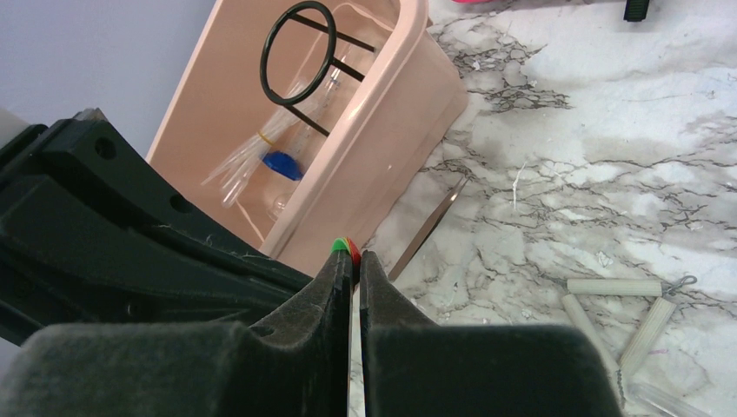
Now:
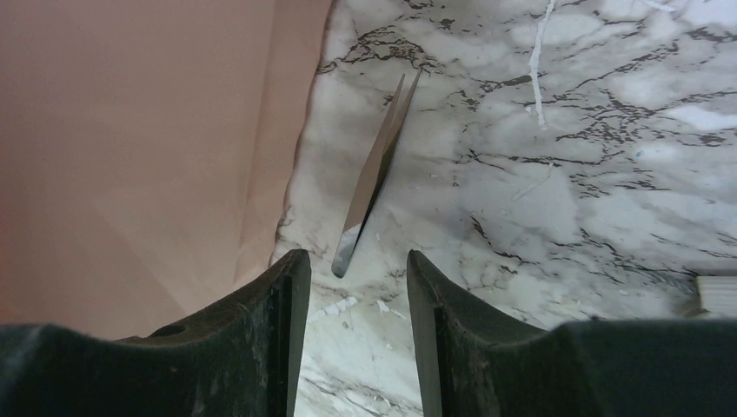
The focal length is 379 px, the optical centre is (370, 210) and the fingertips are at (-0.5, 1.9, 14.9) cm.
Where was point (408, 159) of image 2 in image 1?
[452, 217]
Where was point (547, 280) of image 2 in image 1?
[508, 284]
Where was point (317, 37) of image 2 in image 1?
[424, 157]
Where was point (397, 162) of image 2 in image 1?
[445, 218]
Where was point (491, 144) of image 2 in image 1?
[492, 215]
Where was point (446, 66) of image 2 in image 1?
[479, 179]
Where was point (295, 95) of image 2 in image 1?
[407, 176]
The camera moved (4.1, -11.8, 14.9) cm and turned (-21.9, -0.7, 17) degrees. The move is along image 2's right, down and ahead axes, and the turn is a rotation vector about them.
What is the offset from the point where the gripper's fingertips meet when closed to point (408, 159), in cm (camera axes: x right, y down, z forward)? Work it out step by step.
Same point in image 1: (452, 217)
Lens distortion: small
Without the rotation = (452, 217) rotated by (21.9, 0.7, -17) degrees = (439, 39)
Shift in y = 39 − 159 = -120 px
Pixels from centre = 39 − 210 = -171 px
Depth = (focal length × move down − pixels from centre × move ahead) ÷ shift = (379 × (-11.8) − (-171) × 14.9) ÷ (-120) = (-4472.2 − (-2547.9)) ÷ (-120) = -1924.3 ÷ (-120) = 16.0 cm
Right of the camera = (x − centre x) × depth ÷ focal length = (408 − 370) × 16.0 ÷ 379 = 1.6 cm
Down from the camera = (y − centre y) × depth ÷ focal length = (159 − 210) × 16.0 ÷ 379 = -2.2 cm
Offset = (right, down, depth) − fingertips = (1.6, -2.2, 16.0) − (-0.5, 1.9, 14.9) = (2.1, -4.1, 1.1) cm
If I closed now, would that point be between the fingertips? no
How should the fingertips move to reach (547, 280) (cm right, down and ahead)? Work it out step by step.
Same point in image 1: (508, 284)
Lens distortion: small
Without the rotation = (508, 284) rotated by (21.9, 0.7, -17) degrees = (510, 94)
Shift in y = 94 − 280 = -186 px
Pixels from centre = 94 − 210 = -116 px
Depth = (focal length × move down − pixels from centre × move ahead) ÷ shift = (379 × (-11.8) − (-116) × 14.9) ÷ (-186) = (-4472.2 − (-1728.4)) ÷ (-186) = -2743.8 ÷ (-186) = 14.8 cm
Right of the camera = (x − centre x) × depth ÷ focal length = (547 − 370) × 14.8 ÷ 379 = 6.9 cm
Down from the camera = (y − centre y) × depth ÷ focal length = (280 − 210) × 14.8 ÷ 379 = 2.7 cm
Offset = (right, down, depth) − fingertips = (6.9, 2.7, 14.8) − (-0.5, 1.9, 14.9) = (7.4, 0.8, -0.1) cm
If I closed now, would that point be between the fingertips? no
